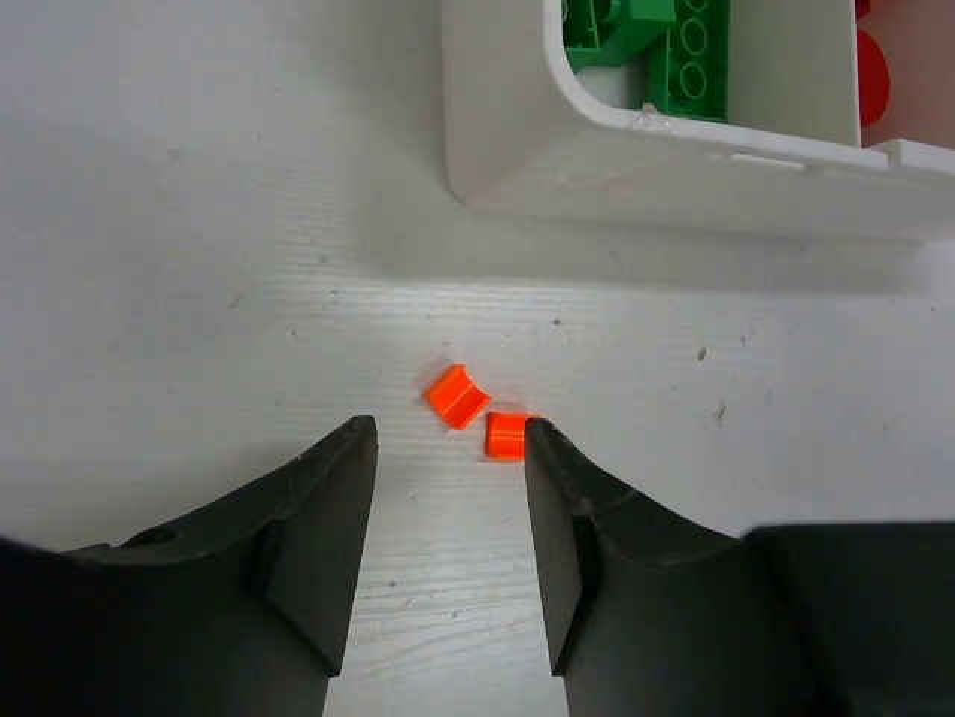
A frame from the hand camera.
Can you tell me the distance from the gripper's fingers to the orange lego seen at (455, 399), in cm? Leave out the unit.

4.5

